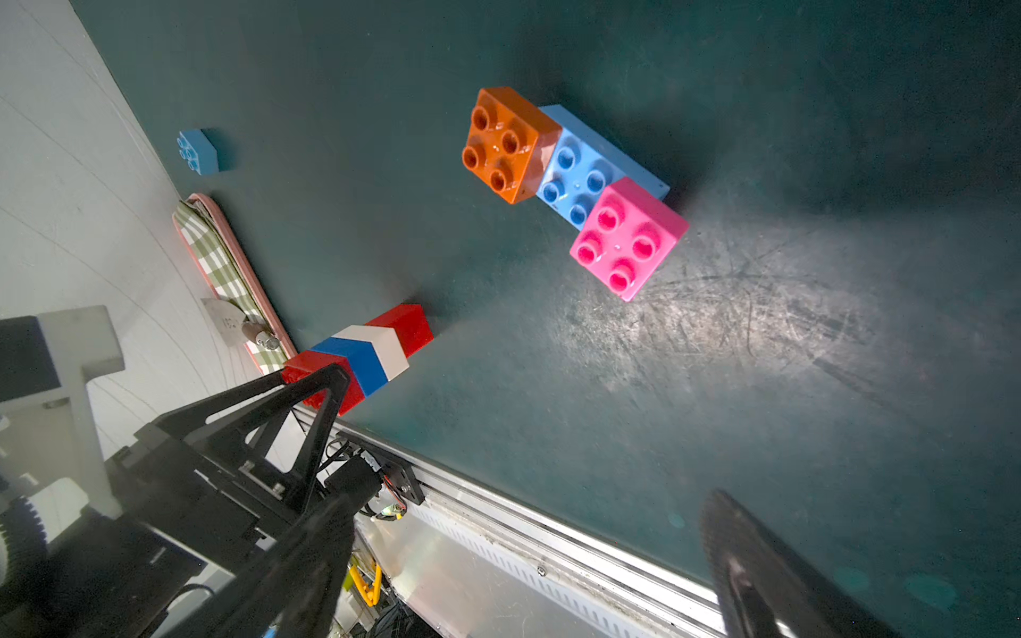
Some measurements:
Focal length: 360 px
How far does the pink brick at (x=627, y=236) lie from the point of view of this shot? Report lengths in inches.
5.3in
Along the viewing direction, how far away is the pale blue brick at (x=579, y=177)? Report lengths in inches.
6.2in
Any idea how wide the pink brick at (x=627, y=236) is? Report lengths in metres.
0.031m
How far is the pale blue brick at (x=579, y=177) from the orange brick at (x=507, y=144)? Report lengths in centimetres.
3.4cm
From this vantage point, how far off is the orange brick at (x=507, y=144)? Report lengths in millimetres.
146mm
